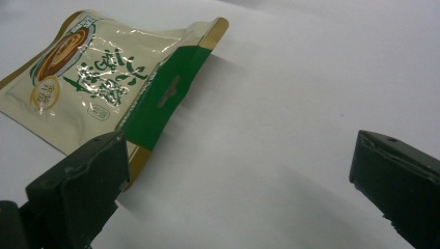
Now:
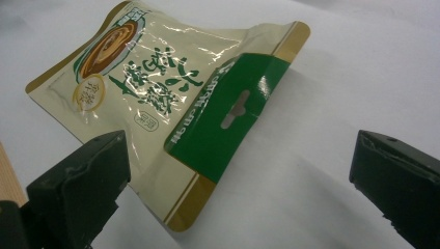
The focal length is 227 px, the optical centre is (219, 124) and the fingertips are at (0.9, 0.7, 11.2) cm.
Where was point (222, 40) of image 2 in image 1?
[164, 39]
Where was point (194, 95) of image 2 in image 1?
[140, 86]
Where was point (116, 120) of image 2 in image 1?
[72, 115]
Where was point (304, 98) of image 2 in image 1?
[233, 81]
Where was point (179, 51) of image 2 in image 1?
[126, 51]
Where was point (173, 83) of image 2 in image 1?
[123, 79]
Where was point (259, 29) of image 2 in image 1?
[192, 27]
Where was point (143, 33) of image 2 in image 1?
[94, 38]
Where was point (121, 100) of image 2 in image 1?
[76, 96]
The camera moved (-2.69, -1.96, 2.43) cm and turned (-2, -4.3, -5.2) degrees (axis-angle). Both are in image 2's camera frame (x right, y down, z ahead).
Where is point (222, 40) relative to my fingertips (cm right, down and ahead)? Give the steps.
Match in image 1: (164, 39)
Lens distortion: small
Without the rotation = (164, 39) rotated by (2, 4.3, 5.2) degrees = (189, 27)
Parallax in x = 189 - 222 = -33 px
Pixels from centre = 189 - 219 = -30 px
Depth = (focal length * move right - pixels from centre * move ahead) / parallax = (227 * (-2.69) - (-30) * 2.43) / (-33) = (-610.63 - (-72.9)) / (-33) = -537.73 / (-33) = 16.3 cm
Right of the camera = (x - centre x) * depth / focal length = (222 - 219) * 16.3 / 227 = 0.2 cm
Down from the camera = (y - centre y) * depth / focal length = (40 - 124) * 16.3 / 227 = -6.0 cm
From the fingertips = (right, down, depth) - fingertips = (0.2, -6.0, 16.3) - (0.9, 0.7, 11.2) = (-0.7, -6.7, 5.1) cm
Is that point where the fingertips would close? no
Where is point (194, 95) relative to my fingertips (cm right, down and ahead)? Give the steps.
Match in image 1: (140, 86)
Lens distortion: small
Without the rotation = (140, 86) rotated by (2, 4.3, 5.2) degrees = (162, 73)
Parallax in x = 162 - 194 = -32 px
Pixels from centre = 162 - 219 = -57 px
Depth = (focal length * move right - pixels from centre * move ahead) / parallax = (227 * (-2.69) - (-57) * 2.43) / (-32) = (-610.63 - (-138.51)) / (-32) = -472.12 / (-32) = 14.8 cm
Right of the camera = (x - centre x) * depth / focal length = (194 - 219) * 14.8 / 227 = -1.6 cm
Down from the camera = (y - centre y) * depth / focal length = (95 - 124) * 14.8 / 227 = -1.9 cm
From the fingertips = (right, down, depth) - fingertips = (-1.6, -1.9, 14.8) - (0.9, 0.7, 11.2) = (-2.5, -2.6, 3.6) cm
Is that point where the fingertips would close? no
